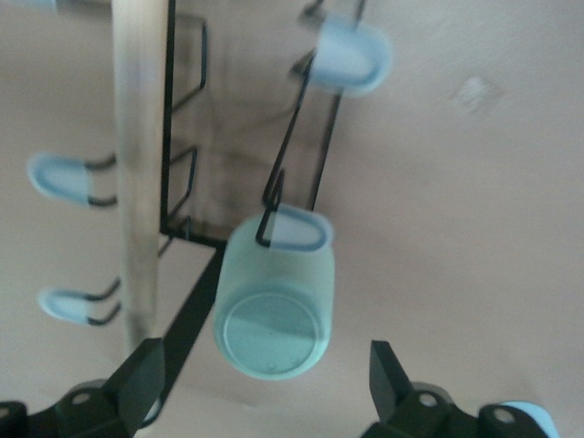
[request] Find the real distance, not the image one, between the mint green cup at <274, 306> and the holder at <182, 196>. Answer in millimetres.
[reply] 172 millimetres.
[request] Find the real distance, not the image one, between point <99, 278> and point <500, 332>. Answer in millimetres.
[reply] 409 millimetres.
[request] Find the real distance, not the image one, between point <328, 28> and point <308, 375>. Answer in millimetres.
[reply] 366 millimetres.
[request] Find the real distance, not the image one, between point <235, 58> and point <514, 337>. Answer in millimetres.
[reply] 355 millimetres.
[request] Say the depth of the mint green cup at <274, 306>. Answer in millimetres.
[reply] 178 millimetres.
